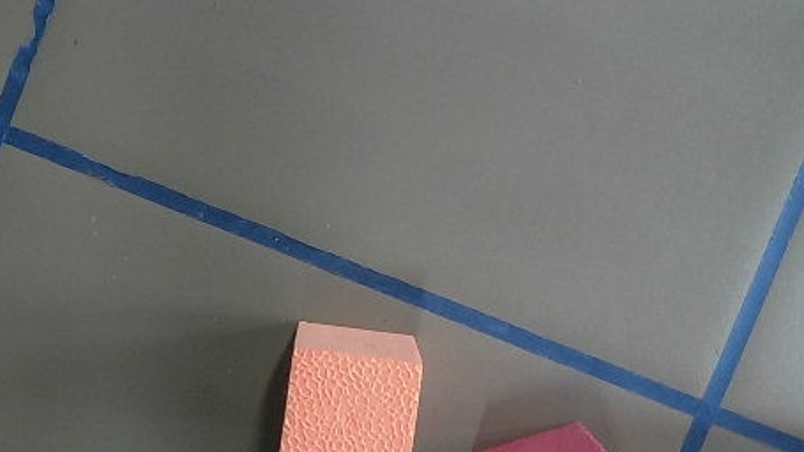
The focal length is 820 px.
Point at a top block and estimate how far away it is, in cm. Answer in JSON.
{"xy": [357, 376], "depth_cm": 36.5}
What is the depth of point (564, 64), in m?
0.422
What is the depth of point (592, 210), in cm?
42.5
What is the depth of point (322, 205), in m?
0.422
